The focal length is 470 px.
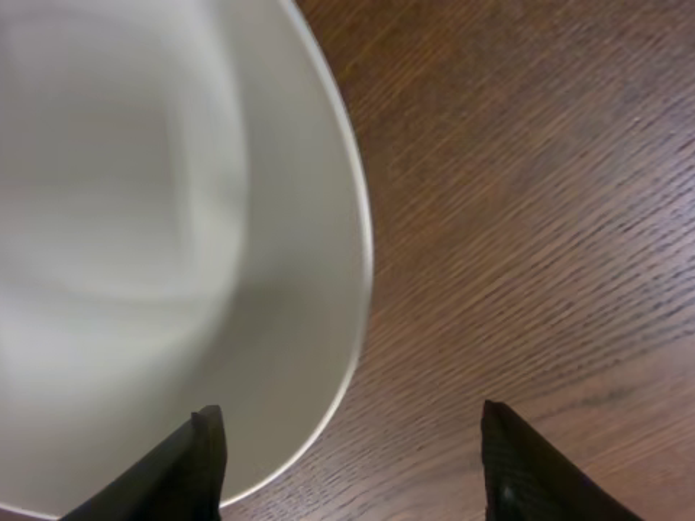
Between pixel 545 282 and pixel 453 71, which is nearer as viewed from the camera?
pixel 453 71

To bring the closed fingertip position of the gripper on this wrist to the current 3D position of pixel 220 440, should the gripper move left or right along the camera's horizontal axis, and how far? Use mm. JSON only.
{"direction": "left", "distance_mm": 24}

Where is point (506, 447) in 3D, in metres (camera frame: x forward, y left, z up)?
(0.078, -0.026, -0.031)

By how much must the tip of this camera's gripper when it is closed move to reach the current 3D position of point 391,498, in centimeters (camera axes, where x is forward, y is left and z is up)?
(10.8, -2.0, -6.8)

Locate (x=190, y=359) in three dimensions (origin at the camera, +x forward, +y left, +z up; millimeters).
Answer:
(181, 61, -38)

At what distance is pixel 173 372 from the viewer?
0.184 metres

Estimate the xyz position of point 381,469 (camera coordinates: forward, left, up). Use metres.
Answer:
(0.197, -0.014, -0.088)

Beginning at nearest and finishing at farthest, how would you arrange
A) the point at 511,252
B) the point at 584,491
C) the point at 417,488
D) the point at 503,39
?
1. the point at 584,491
2. the point at 503,39
3. the point at 511,252
4. the point at 417,488

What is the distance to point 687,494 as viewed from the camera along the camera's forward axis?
18.2 cm

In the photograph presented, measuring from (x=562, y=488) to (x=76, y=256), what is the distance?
17.4 cm

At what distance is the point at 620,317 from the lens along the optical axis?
0.157 m

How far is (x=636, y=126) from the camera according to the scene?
0.133m

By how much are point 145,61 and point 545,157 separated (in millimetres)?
125

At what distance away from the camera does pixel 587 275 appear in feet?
0.500

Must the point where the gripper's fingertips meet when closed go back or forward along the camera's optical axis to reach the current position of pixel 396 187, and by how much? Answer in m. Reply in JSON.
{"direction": "forward", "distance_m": 0.053}

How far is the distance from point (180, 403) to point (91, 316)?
0.049m

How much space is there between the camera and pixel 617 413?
0.172m

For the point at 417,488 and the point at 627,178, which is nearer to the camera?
the point at 627,178

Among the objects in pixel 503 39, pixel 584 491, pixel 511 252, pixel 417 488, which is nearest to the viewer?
pixel 584 491

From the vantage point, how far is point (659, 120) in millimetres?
132

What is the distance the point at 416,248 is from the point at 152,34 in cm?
10.5

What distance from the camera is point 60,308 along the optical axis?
7.21 inches

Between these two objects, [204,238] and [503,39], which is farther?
[204,238]

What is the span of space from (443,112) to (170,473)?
0.116 m

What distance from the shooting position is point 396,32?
13.1cm

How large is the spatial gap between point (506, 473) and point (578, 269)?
0.094 m

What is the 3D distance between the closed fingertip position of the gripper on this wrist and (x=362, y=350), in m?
0.080
